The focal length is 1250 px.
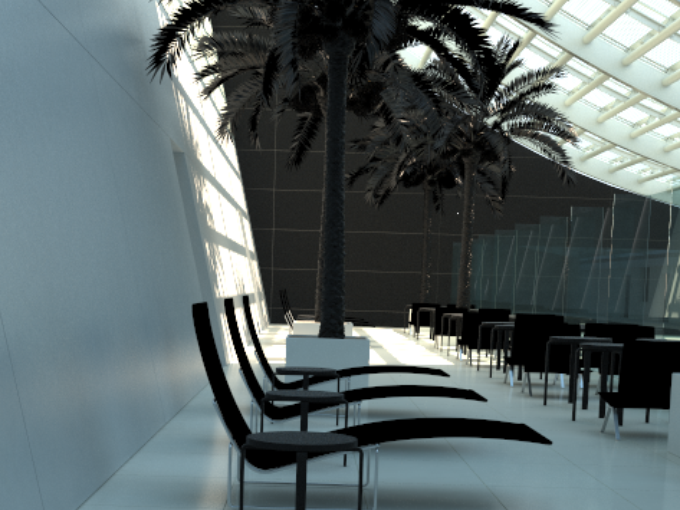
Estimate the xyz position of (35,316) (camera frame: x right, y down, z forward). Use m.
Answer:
(-1.66, 0.33, 6.79)

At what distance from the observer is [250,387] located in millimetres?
9517

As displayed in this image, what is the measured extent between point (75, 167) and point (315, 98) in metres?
13.0

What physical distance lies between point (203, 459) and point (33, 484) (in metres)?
3.06

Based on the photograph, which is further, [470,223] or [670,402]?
[470,223]

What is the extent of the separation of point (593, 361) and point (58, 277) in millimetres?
10615

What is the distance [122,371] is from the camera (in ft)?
30.6

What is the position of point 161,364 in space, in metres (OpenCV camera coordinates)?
(-1.66, 1.01, 11.61)

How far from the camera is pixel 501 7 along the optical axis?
50.6ft

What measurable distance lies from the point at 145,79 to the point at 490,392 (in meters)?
5.73

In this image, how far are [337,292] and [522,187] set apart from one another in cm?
2568

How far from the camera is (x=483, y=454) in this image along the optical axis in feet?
31.8

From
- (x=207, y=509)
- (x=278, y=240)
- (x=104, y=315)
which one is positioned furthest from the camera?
(x=278, y=240)

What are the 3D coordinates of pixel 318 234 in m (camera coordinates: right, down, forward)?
(-0.69, -0.59, 40.15)

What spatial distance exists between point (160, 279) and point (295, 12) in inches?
140

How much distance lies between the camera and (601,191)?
40.4 m

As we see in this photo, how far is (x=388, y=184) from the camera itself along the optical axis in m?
38.6

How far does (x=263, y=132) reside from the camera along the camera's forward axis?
4019 cm

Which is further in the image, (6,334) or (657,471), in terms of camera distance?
(657,471)

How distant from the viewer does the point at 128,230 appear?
11.3 m

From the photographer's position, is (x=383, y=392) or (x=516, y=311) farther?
(x=516, y=311)

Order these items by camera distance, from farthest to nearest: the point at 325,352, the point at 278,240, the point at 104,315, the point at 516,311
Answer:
the point at 278,240 > the point at 516,311 > the point at 325,352 > the point at 104,315

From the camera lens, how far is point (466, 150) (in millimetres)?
28354
